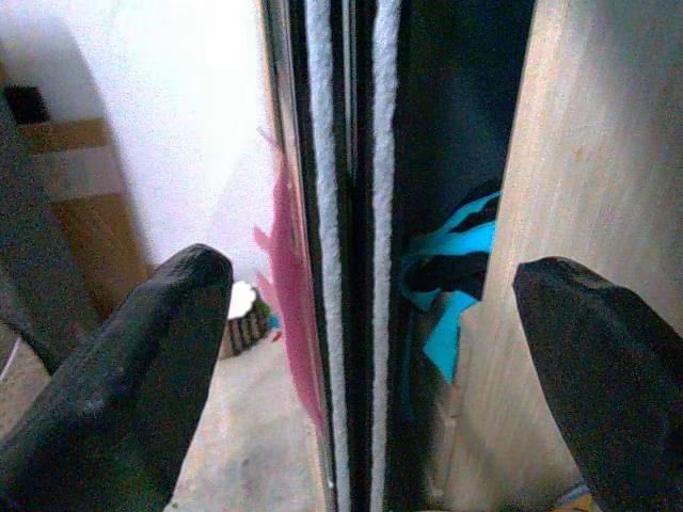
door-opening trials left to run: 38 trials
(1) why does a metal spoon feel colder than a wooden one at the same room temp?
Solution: Metal conducts heat away from your hand faster than wood does.
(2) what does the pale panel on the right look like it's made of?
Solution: Wood or wood laminate
(3) If I'm looking through this camera, how far away is the surface at (290, 462)? Answer in metres.
Solution: 0.83 m.
(4) Are the camera and the surface at (167, 344) less than 0.11 m apart? (yes/no)
Solution: Yes.
(5) distance from the surface at (290, 462) to the wooden partition located at (571, 213)? Answer in metres.
Solution: 0.72 m.
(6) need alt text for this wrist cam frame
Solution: Two black gripper fingers face an upright panel edge with two fuzzy pale strips, next to a pale wood panel.
(7) Is the wooden partition located at (571, 213) more than 0.4 m from where the picture was taken? (yes/no)
Solution: No.
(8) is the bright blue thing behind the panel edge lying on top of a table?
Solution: No, it's hanging in the dark gap beside the pale wood panel.
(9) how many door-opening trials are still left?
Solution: There are 38 trials left.
